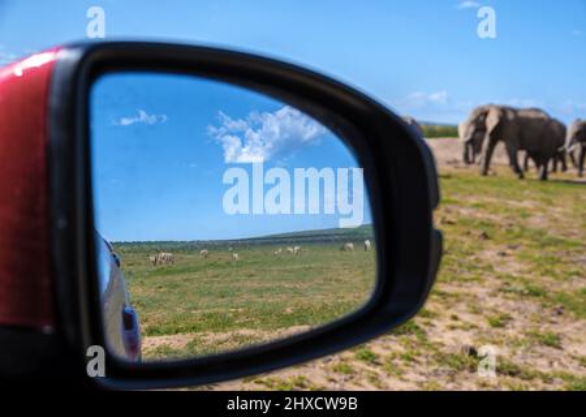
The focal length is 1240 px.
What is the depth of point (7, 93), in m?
0.710
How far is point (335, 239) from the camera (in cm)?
76.2
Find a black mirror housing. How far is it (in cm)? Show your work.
Position in the image: (298, 89)
Edge pixels: (52, 183), (439, 233)
Span in the image = sqrt((439 - 52)^2 + (233 - 183)^2) = 390 px
Real span: about 23.0 cm
Distance = focal length * real span / span in the image = 1240 * 23.0 / 390 = 73.1 cm
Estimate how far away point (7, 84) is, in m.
0.710
